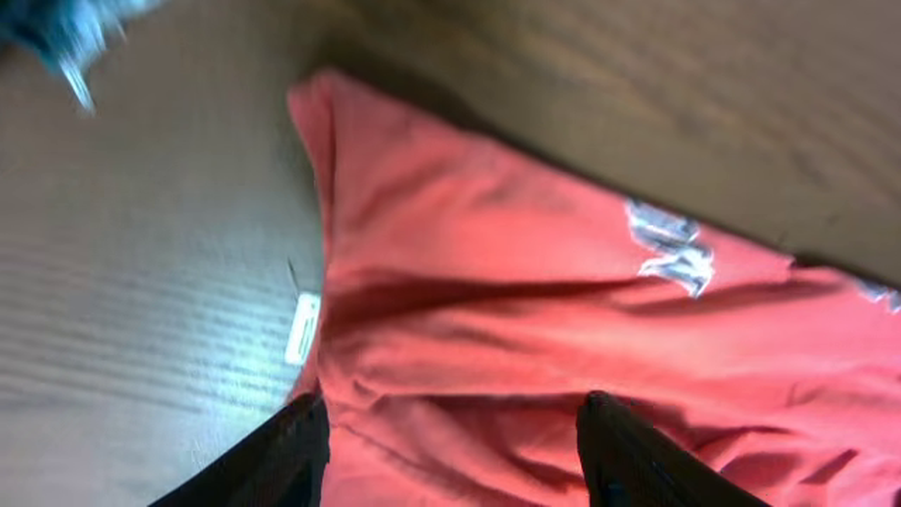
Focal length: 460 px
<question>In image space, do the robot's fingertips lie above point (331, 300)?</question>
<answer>No.</answer>
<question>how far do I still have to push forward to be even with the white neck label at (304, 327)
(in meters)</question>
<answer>Approximately 0.098 m.</answer>
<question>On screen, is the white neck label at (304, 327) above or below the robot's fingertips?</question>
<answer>In the camera image, the white neck label at (304, 327) is above the robot's fingertips.</answer>
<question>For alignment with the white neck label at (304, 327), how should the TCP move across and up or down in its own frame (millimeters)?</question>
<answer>Move 66 mm left and 47 mm down.</answer>
